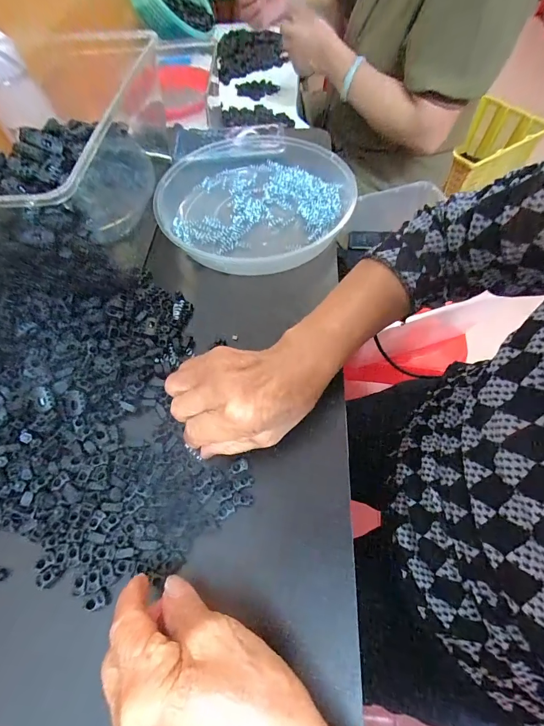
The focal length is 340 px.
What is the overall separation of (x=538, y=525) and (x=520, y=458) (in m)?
0.04

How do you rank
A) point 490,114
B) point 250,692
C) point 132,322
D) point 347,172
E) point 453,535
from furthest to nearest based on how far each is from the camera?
point 490,114 > point 347,172 > point 132,322 > point 453,535 > point 250,692

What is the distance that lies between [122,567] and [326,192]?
446mm

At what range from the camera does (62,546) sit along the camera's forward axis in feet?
0.82

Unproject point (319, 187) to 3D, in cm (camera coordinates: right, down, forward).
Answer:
(6.2, -22.8, 44.6)

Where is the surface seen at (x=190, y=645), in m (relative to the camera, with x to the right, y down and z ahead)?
(-0.040, 0.137, 0.166)

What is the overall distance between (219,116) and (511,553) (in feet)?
2.89

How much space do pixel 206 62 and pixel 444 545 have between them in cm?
113.3

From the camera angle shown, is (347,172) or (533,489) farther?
(347,172)

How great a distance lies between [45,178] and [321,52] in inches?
23.77

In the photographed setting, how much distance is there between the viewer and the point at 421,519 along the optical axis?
301 mm

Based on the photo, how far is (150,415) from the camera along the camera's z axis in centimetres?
31.2

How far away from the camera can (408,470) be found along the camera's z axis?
327 mm

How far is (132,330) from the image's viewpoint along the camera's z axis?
0.34 metres

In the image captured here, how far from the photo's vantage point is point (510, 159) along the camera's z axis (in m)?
1.40

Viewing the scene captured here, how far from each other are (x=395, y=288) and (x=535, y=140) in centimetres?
172.3

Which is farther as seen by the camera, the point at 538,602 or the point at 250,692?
the point at 538,602

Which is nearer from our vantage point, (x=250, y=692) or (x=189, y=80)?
(x=250, y=692)

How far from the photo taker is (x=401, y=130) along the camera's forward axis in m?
0.66

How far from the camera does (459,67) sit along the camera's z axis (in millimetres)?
592

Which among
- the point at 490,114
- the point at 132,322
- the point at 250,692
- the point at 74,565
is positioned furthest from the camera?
the point at 490,114

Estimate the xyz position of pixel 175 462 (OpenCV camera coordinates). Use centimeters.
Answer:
(-7.8, 8.0, 27.6)

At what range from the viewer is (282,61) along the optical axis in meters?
0.88
